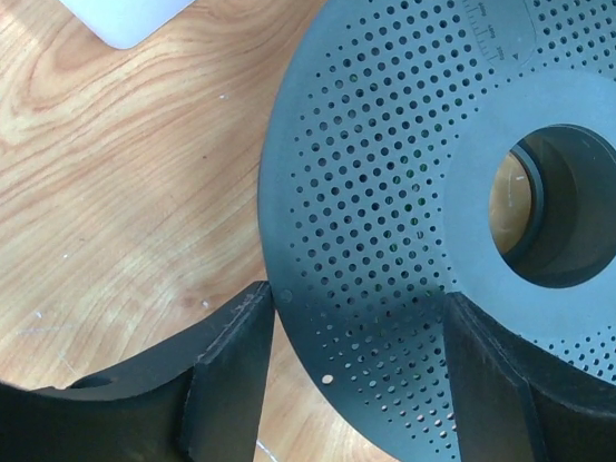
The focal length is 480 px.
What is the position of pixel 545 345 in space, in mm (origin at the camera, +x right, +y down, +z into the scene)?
(80, 39, 153)

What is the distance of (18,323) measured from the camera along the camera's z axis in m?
0.201

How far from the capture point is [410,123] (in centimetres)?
14.2

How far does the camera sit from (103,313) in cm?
20.4

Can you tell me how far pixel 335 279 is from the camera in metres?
0.144

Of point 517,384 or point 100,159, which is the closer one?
point 517,384

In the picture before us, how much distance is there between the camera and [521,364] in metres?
0.083

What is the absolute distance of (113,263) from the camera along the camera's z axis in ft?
0.664

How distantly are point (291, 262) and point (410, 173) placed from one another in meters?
0.045

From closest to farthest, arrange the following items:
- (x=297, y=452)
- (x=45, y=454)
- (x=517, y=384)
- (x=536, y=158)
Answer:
(x=45, y=454) < (x=517, y=384) < (x=536, y=158) < (x=297, y=452)

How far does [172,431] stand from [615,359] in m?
0.153

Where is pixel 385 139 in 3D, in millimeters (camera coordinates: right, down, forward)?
(23, -27, 142)

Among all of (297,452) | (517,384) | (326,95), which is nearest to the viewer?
(517,384)

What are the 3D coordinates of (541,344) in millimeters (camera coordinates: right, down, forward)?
(78, 38, 152)

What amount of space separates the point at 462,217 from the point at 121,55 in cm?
14.4

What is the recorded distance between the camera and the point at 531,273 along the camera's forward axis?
0.174m

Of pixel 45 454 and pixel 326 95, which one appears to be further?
pixel 326 95

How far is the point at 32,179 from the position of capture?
0.643 feet

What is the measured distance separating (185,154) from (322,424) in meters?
0.133

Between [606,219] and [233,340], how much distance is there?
139 mm

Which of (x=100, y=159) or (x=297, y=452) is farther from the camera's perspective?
(x=297, y=452)

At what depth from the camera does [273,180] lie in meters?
0.140

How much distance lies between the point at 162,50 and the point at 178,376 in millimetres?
154
